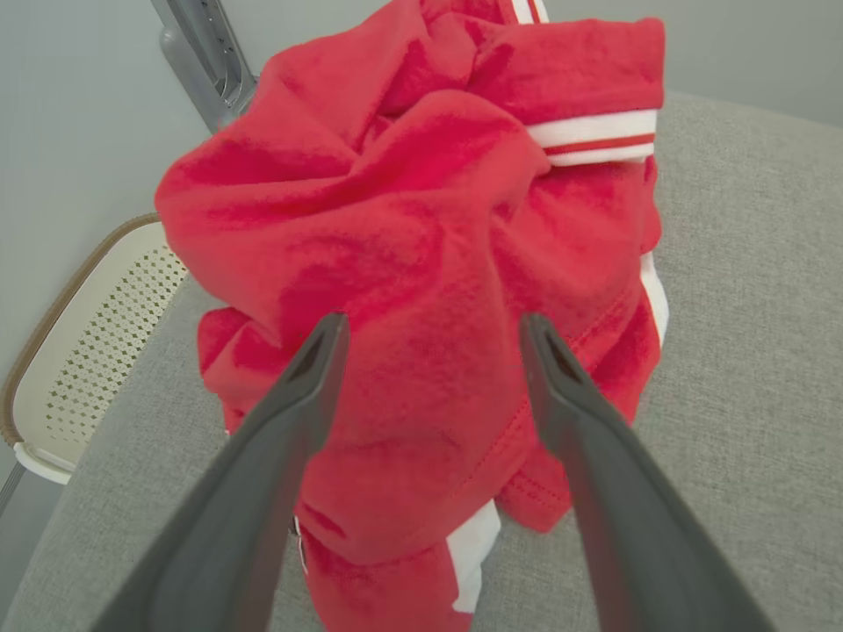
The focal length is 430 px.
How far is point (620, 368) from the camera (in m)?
0.170
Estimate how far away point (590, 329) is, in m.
0.165
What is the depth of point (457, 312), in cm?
11.4
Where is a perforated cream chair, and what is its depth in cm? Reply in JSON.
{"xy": [98, 341], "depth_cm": 50.2}
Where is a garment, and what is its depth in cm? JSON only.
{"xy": [415, 254], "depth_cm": 11.4}
